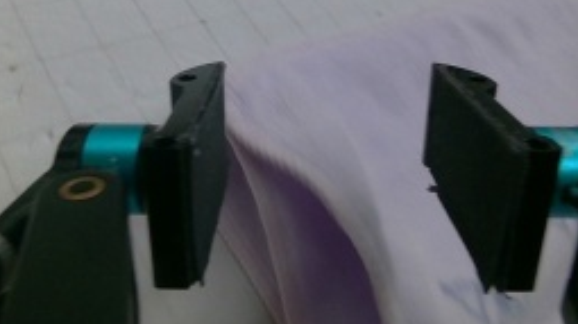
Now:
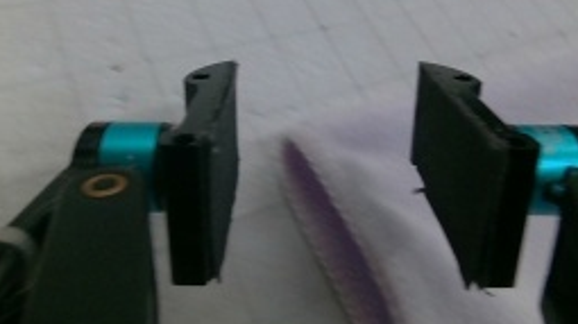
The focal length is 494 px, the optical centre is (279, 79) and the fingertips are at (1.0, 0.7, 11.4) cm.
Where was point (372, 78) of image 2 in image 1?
[248, 58]
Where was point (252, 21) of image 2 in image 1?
[137, 20]
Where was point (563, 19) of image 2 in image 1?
out of view
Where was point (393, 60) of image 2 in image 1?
[267, 43]
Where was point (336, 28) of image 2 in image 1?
[215, 20]
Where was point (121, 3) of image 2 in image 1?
[14, 14]
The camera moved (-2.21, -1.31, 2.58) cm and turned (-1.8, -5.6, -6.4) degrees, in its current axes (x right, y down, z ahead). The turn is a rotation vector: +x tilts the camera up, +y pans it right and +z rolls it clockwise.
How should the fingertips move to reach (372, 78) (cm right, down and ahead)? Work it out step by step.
In image 1: (248, 58)
Lens distortion: small
Corrected for the turn = (248, 58) rotated by (1.8, 5.6, 6.4) degrees = (300, 42)
Parallax in x = 300 - 372 = -72 px
Pixels from centre = 300 - 279 = 21 px
Depth = (focal length × move right - pixels from centre × move ahead) / parallax = (494 × (-2.21) - 21 × 2.58) / (-72) = (-1091.74 - 54.18) / (-72) = -1145.92 / (-72) = 15.9 cm
Right of the camera = (x - centre x) × depth / focal length = (372 - 279) × 15.9 / 494 = 3.0 cm
Down from the camera = (y - centre y) × depth / focal length = (78 - 79) × 15.9 / 494 = 0.0 cm
From the fingertips = (right, down, depth) - fingertips = (3.0, 0.0, 15.9) - (1.0, 0.7, 11.4) = (2.0, -0.7, 4.5) cm
Between the fingers? no
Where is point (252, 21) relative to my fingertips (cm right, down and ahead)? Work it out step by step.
In image 1: (137, 20)
Lens distortion: small
Corrected for the turn = (137, 20) rotated by (1.8, 5.6, 6.4) degrees = (195, -7)
Parallax in x = 195 - 252 = -57 px
Pixels from centre = 195 - 279 = -84 px
Depth = (focal length × move right - pixels from centre × move ahead) / parallax = (494 × (-2.21) - (-84) × 2.58) / (-57) = (-1091.74 - (-216.72)) / (-57) = -875.02 / (-57) = 15.4 cm
Right of the camera = (x - centre x) × depth / focal length = (252 - 279) × 15.4 / 494 = -0.8 cm
Down from the camera = (y - centre y) × depth / focal length = (21 - 79) × 15.4 / 494 = -1.8 cm
From the fingertips = (right, down, depth) - fingertips = (-0.8, -1.8, 15.4) - (1.0, 0.7, 11.4) = (-1.8, -2.5, 4.0) cm
Between the fingers? no
